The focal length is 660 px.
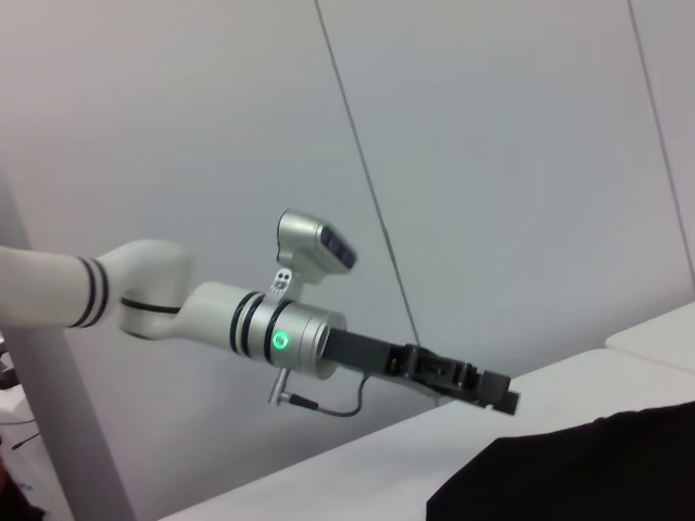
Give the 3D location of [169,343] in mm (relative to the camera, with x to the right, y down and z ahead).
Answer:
(-225, 98, 809)

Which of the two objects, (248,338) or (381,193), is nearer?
(248,338)

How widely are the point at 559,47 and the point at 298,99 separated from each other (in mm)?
341

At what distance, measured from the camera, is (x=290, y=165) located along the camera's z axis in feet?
2.63

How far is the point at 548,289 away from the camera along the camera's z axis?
888 millimetres

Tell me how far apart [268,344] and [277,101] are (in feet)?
1.14

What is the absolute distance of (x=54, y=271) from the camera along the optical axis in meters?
0.51

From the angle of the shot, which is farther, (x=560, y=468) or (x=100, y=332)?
(x=100, y=332)

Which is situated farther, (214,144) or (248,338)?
(214,144)

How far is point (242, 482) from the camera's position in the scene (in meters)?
0.83

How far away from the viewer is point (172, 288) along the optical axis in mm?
595

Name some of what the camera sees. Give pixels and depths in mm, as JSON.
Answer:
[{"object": "shirt", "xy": [588, 467], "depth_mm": 561}]

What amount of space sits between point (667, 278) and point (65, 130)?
2.599 feet

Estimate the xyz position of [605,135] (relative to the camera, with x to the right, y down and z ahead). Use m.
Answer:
(0.330, -0.168, 0.871)

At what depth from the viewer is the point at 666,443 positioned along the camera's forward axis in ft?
1.86

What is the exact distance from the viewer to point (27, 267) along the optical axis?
1.627 ft

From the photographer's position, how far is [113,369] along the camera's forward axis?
80.4cm

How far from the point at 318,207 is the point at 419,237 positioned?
138 mm
